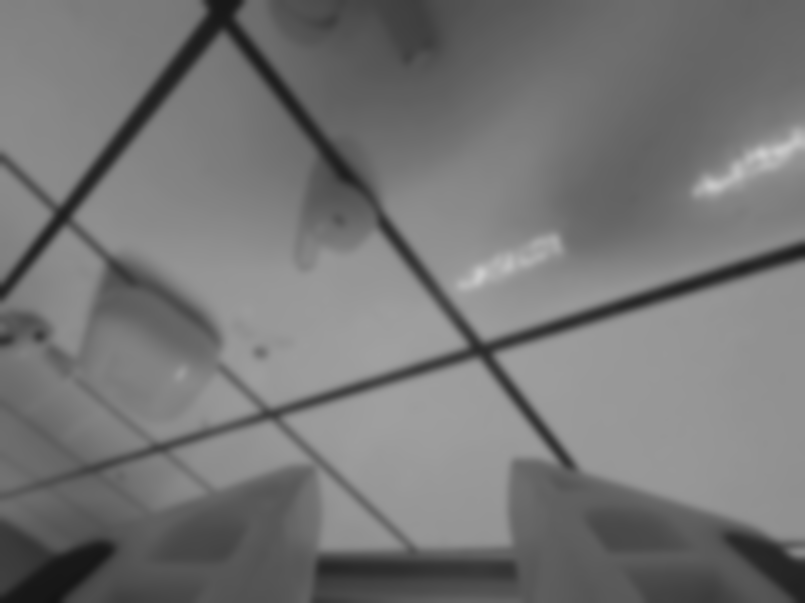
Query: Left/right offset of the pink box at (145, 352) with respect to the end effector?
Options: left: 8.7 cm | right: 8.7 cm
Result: left: 8.7 cm
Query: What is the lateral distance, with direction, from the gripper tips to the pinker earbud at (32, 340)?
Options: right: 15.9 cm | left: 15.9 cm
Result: left: 15.9 cm
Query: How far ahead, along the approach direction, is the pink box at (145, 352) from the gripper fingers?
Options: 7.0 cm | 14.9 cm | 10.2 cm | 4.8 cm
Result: 7.0 cm
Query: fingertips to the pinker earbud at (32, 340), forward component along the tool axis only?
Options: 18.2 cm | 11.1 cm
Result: 11.1 cm
